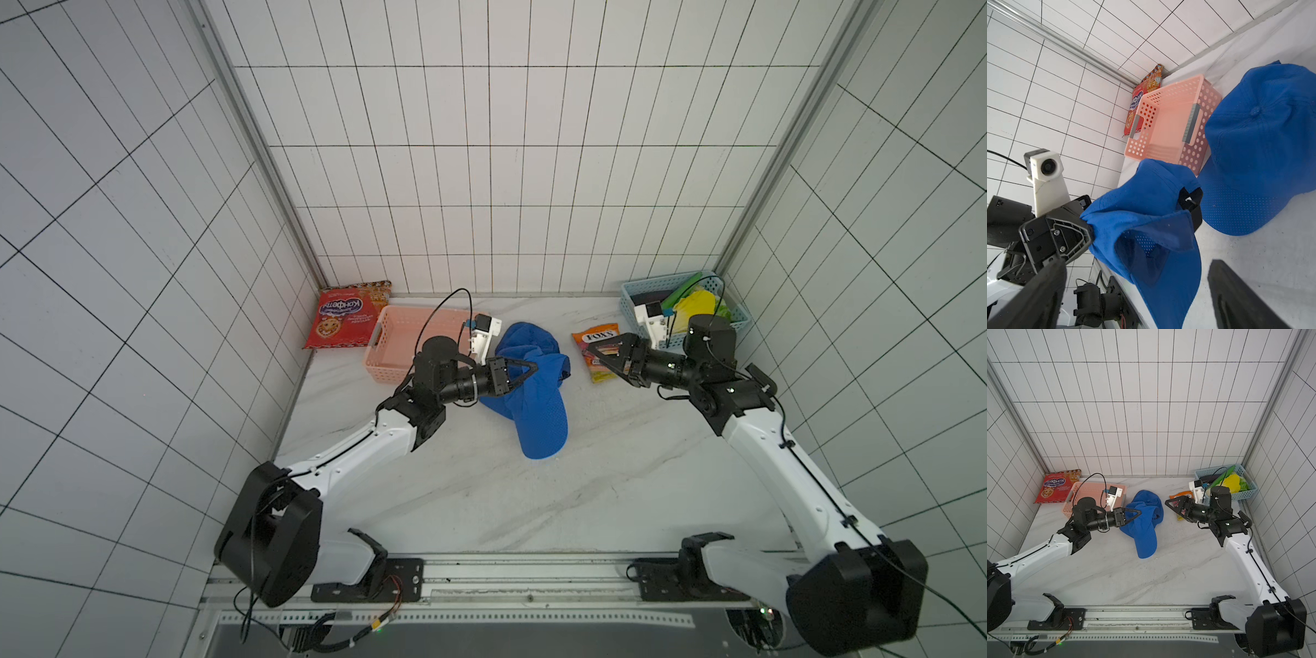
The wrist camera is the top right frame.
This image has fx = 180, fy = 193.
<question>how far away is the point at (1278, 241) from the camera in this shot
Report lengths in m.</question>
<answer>approx. 0.30 metres</answer>
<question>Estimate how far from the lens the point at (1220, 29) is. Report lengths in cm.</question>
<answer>approx. 51 centimetres</answer>
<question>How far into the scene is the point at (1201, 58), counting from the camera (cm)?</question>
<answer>approx. 56 centimetres</answer>
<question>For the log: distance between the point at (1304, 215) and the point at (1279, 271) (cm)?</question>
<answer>approx. 8 centimetres</answer>
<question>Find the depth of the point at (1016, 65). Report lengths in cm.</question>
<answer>approx. 63 centimetres</answer>
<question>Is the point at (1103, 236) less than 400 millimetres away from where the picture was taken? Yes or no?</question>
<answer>yes</answer>
